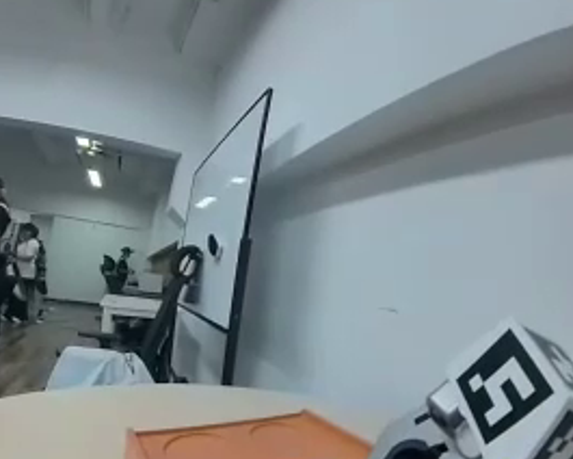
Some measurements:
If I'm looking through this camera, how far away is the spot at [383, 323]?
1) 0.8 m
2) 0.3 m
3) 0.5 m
1
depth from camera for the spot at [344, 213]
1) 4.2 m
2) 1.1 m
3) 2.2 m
2
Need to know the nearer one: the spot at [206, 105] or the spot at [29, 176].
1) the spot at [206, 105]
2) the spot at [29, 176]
1
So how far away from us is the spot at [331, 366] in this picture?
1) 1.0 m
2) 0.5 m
1
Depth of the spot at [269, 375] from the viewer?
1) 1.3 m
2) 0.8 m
1
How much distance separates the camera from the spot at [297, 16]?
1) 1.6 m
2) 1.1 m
1
